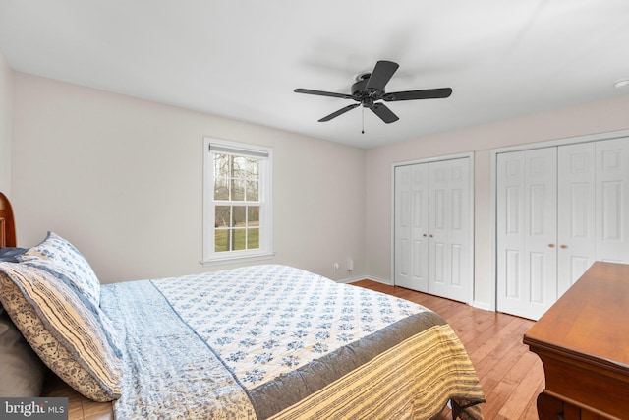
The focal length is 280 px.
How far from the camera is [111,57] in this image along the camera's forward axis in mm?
2100

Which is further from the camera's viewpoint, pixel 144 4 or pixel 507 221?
pixel 507 221

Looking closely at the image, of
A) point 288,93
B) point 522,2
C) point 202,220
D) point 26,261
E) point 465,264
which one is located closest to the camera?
point 26,261

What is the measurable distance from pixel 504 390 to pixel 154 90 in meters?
3.86

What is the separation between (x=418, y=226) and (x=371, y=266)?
3.92 feet

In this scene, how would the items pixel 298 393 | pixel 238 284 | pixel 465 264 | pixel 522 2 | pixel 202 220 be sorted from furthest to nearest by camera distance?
pixel 465 264 > pixel 202 220 > pixel 238 284 > pixel 522 2 > pixel 298 393

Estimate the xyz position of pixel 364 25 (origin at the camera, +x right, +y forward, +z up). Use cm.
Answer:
(31, 172, 115)

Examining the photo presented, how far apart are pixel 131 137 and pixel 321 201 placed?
2.63 meters

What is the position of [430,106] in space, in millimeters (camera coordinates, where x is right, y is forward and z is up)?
(1280, 3045, 1134)

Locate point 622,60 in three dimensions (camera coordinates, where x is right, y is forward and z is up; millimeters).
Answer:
(2342, 2105, 1135)

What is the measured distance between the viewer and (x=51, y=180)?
2.42 metres

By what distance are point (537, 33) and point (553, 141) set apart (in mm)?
1902

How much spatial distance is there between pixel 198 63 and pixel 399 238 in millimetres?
3759

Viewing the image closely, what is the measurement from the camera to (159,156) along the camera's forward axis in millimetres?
2961

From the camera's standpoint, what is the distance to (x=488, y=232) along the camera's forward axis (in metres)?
3.64

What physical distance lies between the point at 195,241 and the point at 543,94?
3982 mm

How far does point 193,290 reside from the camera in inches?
81.4

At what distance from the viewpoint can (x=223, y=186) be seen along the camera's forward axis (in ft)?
11.6

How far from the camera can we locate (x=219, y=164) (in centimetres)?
351

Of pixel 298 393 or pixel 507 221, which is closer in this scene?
pixel 298 393

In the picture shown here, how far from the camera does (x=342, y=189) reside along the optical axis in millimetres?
4746

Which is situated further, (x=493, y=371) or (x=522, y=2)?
(x=493, y=371)

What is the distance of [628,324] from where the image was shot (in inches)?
35.3
